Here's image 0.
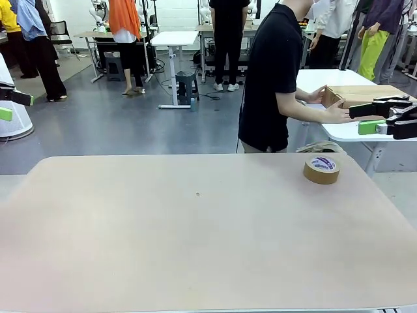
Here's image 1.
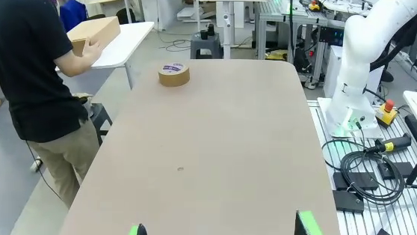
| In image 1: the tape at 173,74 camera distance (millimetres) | 895 |
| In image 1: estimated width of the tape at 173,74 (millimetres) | 106 |
